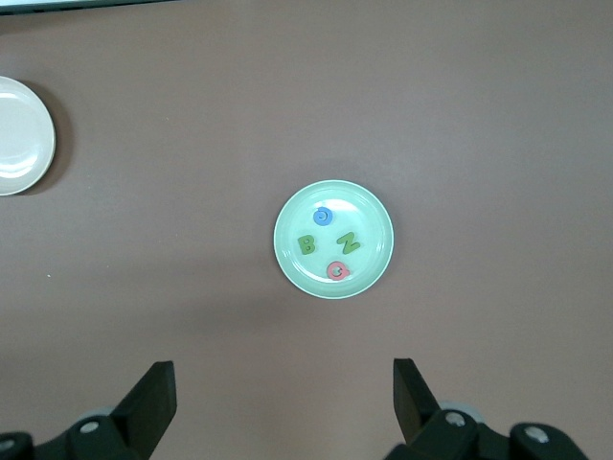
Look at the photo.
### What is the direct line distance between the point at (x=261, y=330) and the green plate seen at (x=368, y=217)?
Straight line: 0.272 m.

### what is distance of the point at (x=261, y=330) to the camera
Looks like 0.654 m.

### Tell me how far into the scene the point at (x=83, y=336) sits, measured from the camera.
0.667 m or so.

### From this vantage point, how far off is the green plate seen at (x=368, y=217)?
0.628 m.

